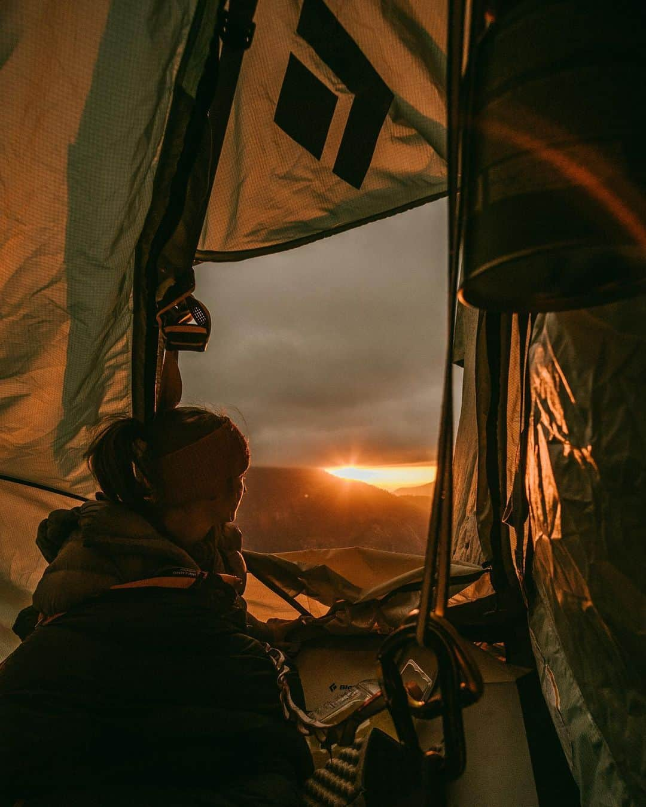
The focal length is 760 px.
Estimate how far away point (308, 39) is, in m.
1.181
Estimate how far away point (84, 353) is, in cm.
122.4
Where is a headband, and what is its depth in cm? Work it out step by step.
Position in the image: (201, 466)
Opposite edges: (159, 492), (243, 439)
Size in the image = sqrt((243 - 159)^2 + (492 - 439)^2) = 99 px
Physical size: about 16.0 cm
Distance from the camera = focal length * physical size / size in the image = 760 * 16.0 / 99 = 122.8 cm
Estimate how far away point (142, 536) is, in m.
1.082
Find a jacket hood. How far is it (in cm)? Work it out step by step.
Position in the image: (99, 553)
Opposite edges: (46, 569), (168, 538)
Size in the image = sqrt((168 - 46)^2 + (569 - 538)^2) = 126 px
Physical size: about 17.7 cm
Distance from the camera = focal length * physical size / size in the image = 760 * 17.7 / 126 = 106.8 cm
